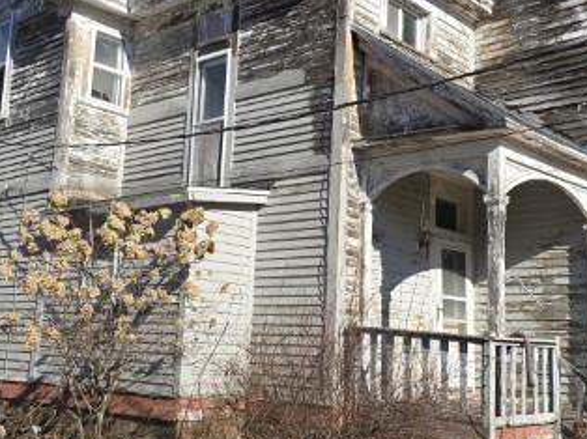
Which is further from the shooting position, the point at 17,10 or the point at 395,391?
the point at 17,10

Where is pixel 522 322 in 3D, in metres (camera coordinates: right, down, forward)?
(3.31, 1.48, 11.61)

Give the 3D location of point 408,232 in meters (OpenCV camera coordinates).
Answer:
(1.71, 0.19, 11.90)

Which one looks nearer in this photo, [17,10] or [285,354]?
[285,354]

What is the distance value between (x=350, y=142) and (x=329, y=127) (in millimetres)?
412

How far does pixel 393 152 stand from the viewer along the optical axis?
1037 centimetres

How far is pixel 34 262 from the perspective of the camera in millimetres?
11055

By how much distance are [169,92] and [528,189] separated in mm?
6048

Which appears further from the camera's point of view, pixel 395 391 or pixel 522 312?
pixel 522 312

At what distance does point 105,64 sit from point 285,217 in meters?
5.13

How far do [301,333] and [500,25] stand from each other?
6.21 meters

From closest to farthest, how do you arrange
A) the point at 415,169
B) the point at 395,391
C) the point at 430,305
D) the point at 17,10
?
the point at 395,391 < the point at 415,169 < the point at 430,305 < the point at 17,10

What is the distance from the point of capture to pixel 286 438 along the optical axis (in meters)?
8.01

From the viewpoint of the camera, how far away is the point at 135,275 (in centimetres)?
1104

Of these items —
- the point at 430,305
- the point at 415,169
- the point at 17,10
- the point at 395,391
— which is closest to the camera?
the point at 395,391

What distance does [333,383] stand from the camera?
846 cm

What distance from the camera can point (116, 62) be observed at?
14.3m

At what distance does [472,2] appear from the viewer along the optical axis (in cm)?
1278

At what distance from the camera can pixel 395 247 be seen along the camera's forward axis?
38.2 ft

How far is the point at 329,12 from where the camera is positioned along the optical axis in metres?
11.3

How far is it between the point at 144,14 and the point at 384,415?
9012mm

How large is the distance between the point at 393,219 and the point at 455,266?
5.30ft

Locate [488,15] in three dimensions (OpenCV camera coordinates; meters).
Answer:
(3.23, -3.37, 13.12)
